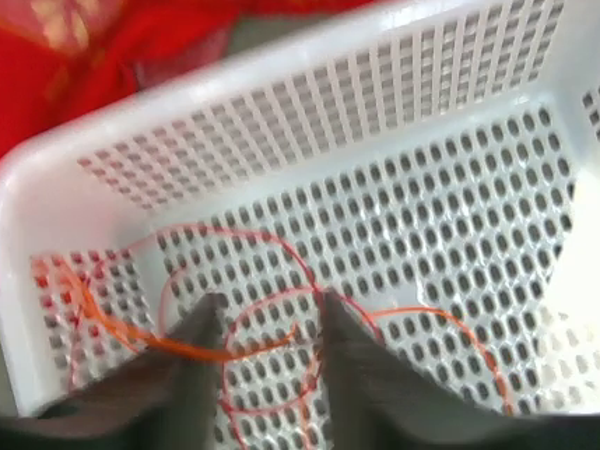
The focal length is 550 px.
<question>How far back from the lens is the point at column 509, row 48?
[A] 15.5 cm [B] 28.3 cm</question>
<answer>B</answer>
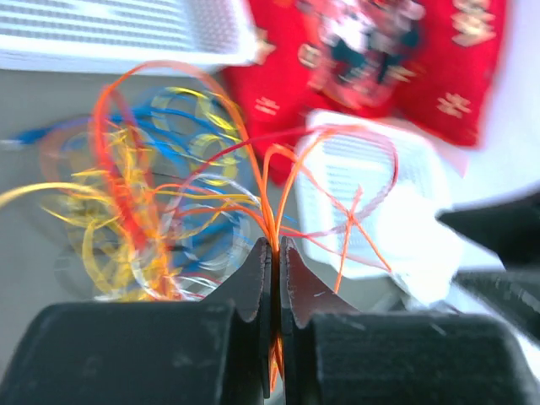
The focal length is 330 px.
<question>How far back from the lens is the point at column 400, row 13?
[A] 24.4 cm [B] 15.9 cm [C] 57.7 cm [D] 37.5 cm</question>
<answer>C</answer>
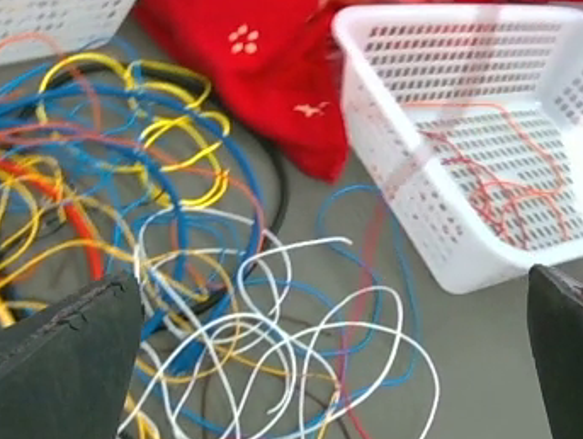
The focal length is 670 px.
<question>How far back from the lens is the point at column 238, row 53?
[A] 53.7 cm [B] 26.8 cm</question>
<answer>A</answer>
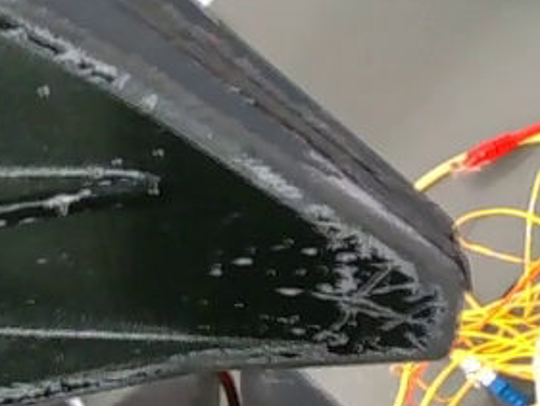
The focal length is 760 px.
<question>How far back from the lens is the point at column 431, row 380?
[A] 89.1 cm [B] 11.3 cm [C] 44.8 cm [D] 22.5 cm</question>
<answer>C</answer>
